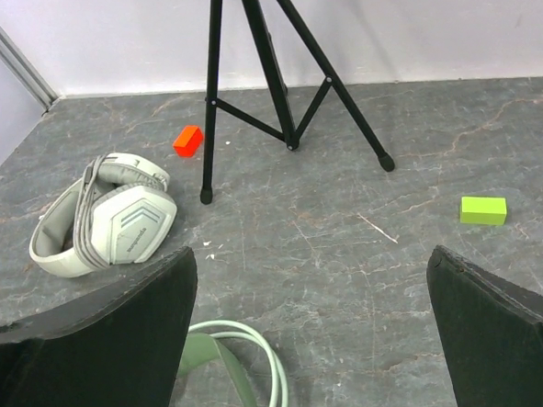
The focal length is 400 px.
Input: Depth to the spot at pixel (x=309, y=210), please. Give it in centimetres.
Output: ~54.4 cm.
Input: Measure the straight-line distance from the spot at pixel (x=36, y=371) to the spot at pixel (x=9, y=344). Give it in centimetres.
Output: ~0.7 cm.
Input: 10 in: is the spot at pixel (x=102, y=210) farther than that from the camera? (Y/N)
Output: Y.
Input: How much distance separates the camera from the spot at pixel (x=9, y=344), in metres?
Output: ~0.064 m.
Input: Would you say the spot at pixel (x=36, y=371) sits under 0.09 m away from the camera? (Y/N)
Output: Y.
